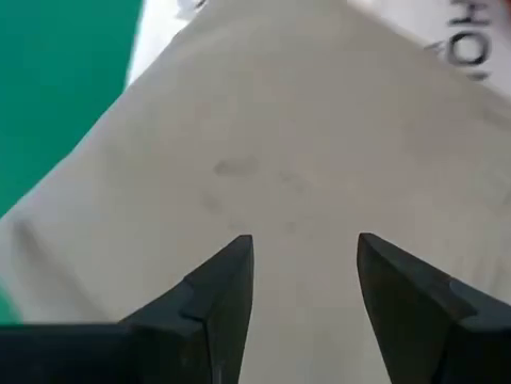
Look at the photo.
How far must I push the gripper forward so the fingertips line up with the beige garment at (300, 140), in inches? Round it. About 5 inches, forward only.
